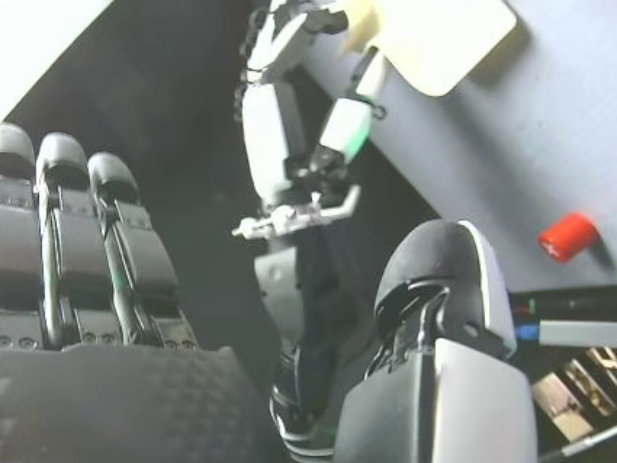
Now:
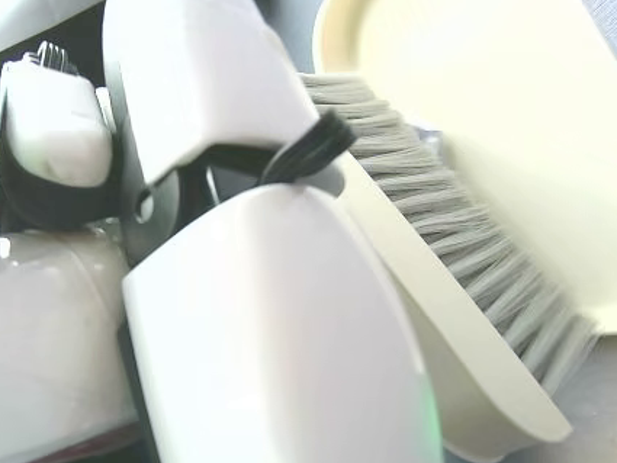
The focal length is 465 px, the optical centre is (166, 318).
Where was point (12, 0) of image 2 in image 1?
out of view
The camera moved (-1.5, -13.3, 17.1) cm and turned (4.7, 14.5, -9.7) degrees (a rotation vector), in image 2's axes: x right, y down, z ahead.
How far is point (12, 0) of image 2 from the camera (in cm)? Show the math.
Match in image 1: out of view, so can't triangulate
Depth by eye ≈ 35.3 cm
